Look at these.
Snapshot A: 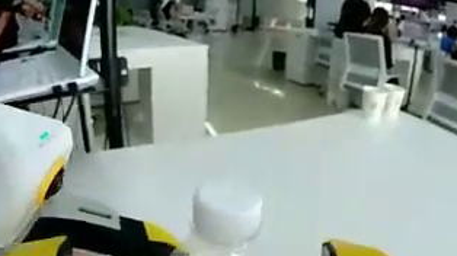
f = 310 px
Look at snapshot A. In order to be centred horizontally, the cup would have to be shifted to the left.
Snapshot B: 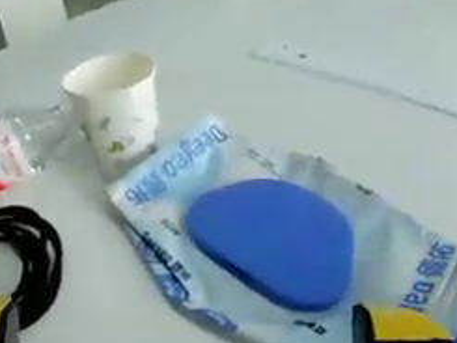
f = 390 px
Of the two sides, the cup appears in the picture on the left.
